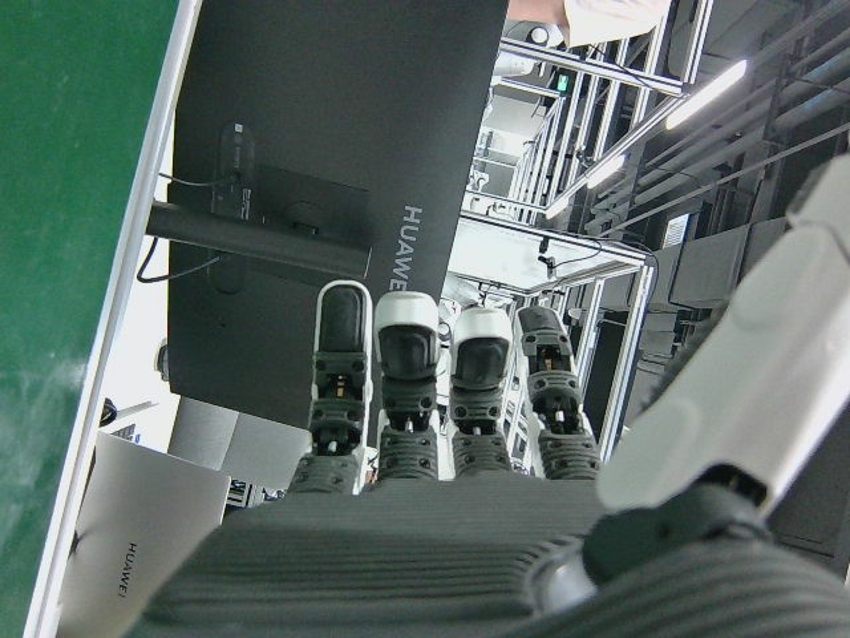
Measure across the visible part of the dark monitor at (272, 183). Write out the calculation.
Real size ≈ 31.2 cm
Endpoints: (174, 160), (455, 226)
Size in the image = √((455 - 174)² + (226 - 160)²) = 289 px
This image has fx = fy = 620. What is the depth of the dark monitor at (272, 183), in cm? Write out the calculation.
Distance from the camera = focal length · real size / size in the image = 620 · 31.2 / 289 = 66.9 cm
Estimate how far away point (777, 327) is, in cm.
7.9
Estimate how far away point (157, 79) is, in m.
0.240
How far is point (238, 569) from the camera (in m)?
0.098
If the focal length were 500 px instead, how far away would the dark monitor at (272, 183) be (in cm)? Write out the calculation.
Distance from the camera = focal length · real size / size in the image = 500 · 31.2 / 289 = 54.0 cm
